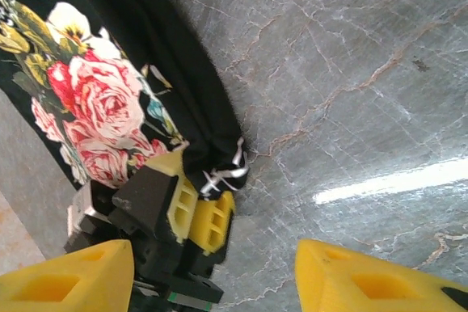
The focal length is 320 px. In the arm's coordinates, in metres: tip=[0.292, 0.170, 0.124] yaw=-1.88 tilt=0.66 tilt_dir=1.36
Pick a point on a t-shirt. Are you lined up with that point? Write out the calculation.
T-shirt: pixel (86, 45)
Going straight down, the gripper lands at: (337, 123)
Error right in the picture ≈ -0.154 m
Error up in the picture ≈ 0.028 m
Picture right, in the arm's axes = (cos(yaw), sin(yaw)) = (cos(-1.88), sin(-1.88)) = (-0.304, -0.953)
Picture up, in the arm's axes = (-sin(yaw), cos(yaw)) = (0.953, -0.304)
Move = error right × picture right + error up × picture up = -0.154 × (-0.304, -0.953) + 0.028 × (0.953, -0.304) = (0.073, 0.138) m
Target = tip + move = (0.292, 0.170) + (0.073, 0.138) = (0.365, 0.308) m
Length of the move = √(0.073² + 0.138²) = 0.156 m
Lined up (within 0.02 m)? 0.156 ≥ 0.02, so no
